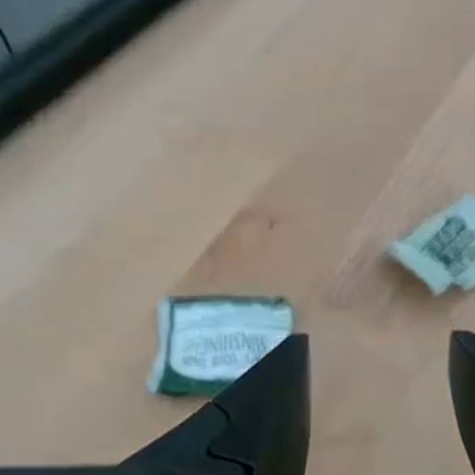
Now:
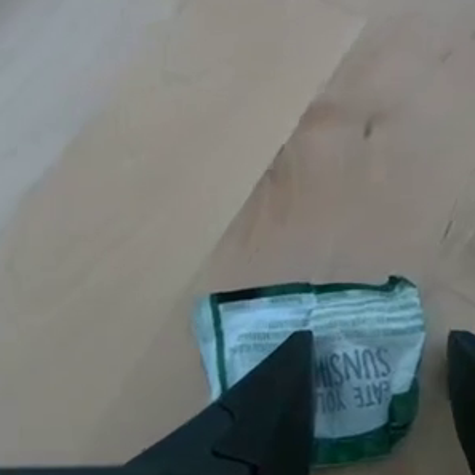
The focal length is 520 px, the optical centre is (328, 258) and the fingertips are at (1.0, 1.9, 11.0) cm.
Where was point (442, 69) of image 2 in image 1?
[319, 193]
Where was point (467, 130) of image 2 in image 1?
[330, 229]
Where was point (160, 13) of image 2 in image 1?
[155, 153]
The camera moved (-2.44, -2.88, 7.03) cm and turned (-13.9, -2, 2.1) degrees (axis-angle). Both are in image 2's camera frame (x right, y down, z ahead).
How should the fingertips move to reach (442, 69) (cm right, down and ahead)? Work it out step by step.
Match in image 1: (319, 193)
Lens distortion: small
Without the rotation = (319, 193) rotated by (13.9, 2, -2.1) degrees = (332, 58)
Parallax in x = 332 - 442 = -110 px
Pixels from centre = 332 - 328 = 4 px
Depth = (focal length * move right - pixels from centre * move ahead) / parallax = (520 * (-2.44) - 4 * 7.03) / (-110) = (-1268.8 - 28.12) / (-110) = -1296.92 / (-110) = 11.8 cm
Right of the camera = (x - centre x) * depth / focal length = (442 - 328) * 11.8 / 520 = 2.6 cm
Down from the camera = (y - centre y) * depth / focal length = (69 - 258) * 11.8 / 520 = -4.3 cm
Offset = (right, down, depth) - fingertips = (2.6, -4.3, 11.8) - (1.0, 1.9, 11.0) = (1.6, -6.2, 0.8) cm
If I closed now, would that point be between the fingertips? no
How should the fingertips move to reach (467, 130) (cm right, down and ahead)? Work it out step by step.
Match in image 1: (330, 229)
Lens distortion: small
Without the rotation = (330, 229) rotated by (13.9, 2, -2.1) degrees = (345, 98)
Parallax in x = 345 - 467 = -122 px
Pixels from centre = 345 - 328 = 17 px
Depth = (focal length * move right - pixels from centre * move ahead) / parallax = (520 * (-2.44) - 17 * 7.03) / (-122) = (-1268.8 - 119.51) / (-122) = -1388.31 / (-122) = 11.4 cm
Right of the camera = (x - centre x) * depth / focal length = (467 - 328) * 11.4 / 520 = 3.0 cm
Down from the camera = (y - centre y) * depth / focal length = (130 - 258) * 11.4 / 520 = -2.8 cm
Offset = (right, down, depth) - fingertips = (3.0, -2.8, 11.4) - (1.0, 1.9, 11.0) = (2.0, -4.7, 0.4) cm
If I closed now, would that point be between the fingertips? no
